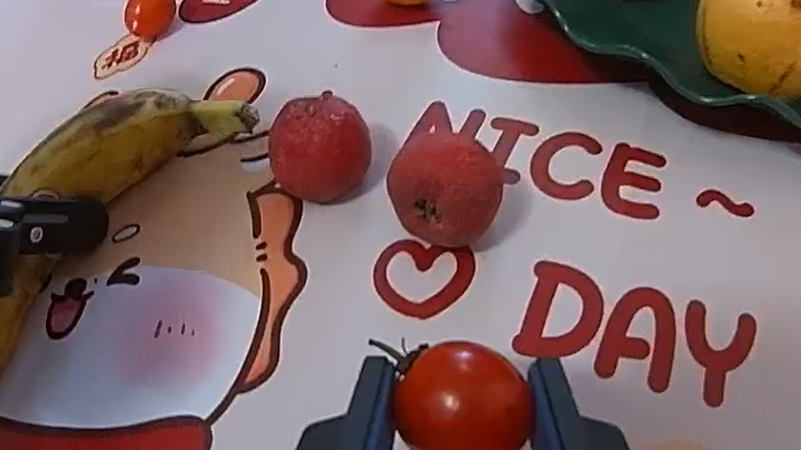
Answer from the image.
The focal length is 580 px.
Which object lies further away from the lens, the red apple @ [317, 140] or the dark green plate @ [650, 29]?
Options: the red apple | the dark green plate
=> the dark green plate
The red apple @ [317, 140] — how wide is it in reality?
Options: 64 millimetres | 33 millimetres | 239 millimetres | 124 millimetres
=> 33 millimetres
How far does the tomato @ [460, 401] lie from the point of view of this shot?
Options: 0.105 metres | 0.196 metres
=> 0.105 metres
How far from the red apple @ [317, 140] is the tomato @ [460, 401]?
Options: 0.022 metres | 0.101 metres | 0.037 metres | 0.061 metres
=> 0.101 metres
